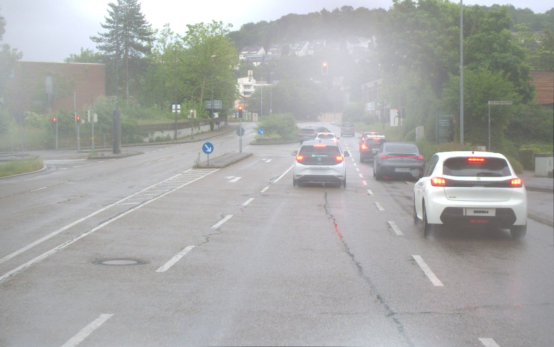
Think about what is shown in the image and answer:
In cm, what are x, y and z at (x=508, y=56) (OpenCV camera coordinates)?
(1336, -642, 5660)

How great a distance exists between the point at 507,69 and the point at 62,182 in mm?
33014

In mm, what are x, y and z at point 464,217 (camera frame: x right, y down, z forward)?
(3002, 737, 15652)

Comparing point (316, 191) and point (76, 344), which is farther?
point (316, 191)

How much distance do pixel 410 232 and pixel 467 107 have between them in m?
34.7

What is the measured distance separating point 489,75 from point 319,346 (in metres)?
44.9

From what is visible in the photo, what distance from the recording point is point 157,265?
40.3 feet

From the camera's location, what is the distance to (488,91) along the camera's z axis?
50.0 meters

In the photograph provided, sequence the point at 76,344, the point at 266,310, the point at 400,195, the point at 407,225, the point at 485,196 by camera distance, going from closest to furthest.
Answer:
1. the point at 76,344
2. the point at 266,310
3. the point at 485,196
4. the point at 407,225
5. the point at 400,195

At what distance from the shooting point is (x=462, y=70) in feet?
192

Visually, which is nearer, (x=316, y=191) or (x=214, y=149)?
(x=316, y=191)

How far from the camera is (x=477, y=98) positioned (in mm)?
50284

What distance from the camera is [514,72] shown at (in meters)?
56.7

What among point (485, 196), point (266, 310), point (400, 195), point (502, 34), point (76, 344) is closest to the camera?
point (76, 344)

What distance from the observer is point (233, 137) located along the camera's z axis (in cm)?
4834

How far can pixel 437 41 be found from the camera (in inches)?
2254

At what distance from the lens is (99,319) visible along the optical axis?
28.3ft

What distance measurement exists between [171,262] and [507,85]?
4098 centimetres

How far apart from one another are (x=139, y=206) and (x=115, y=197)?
290 centimetres

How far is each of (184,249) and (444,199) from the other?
436cm

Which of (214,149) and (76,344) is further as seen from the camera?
(214,149)

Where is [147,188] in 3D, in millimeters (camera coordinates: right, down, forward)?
(-3688, 541, 28643)

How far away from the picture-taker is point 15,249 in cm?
1374
